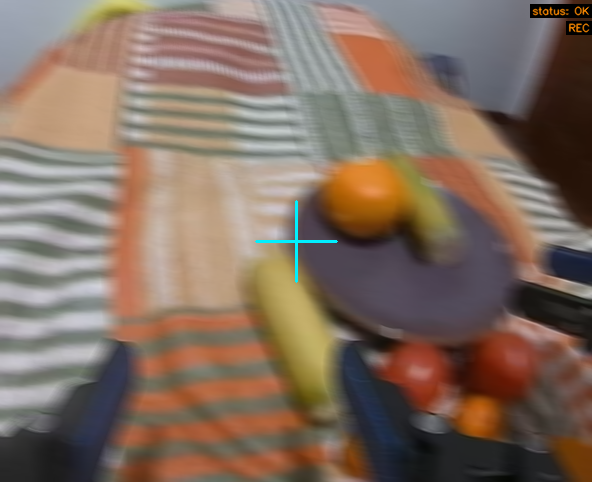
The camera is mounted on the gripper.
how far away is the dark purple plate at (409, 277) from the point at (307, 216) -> About 94mm
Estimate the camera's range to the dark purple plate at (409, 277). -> About 283mm
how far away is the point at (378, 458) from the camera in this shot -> About 72mm
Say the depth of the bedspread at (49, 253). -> About 236mm
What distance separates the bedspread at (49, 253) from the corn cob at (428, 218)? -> About 288mm
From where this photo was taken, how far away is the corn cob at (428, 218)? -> About 285mm
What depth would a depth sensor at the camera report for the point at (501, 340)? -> About 213mm
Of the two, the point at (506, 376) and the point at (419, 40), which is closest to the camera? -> The point at (506, 376)
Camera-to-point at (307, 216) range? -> About 304mm
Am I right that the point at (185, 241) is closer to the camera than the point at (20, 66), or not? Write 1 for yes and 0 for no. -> 1
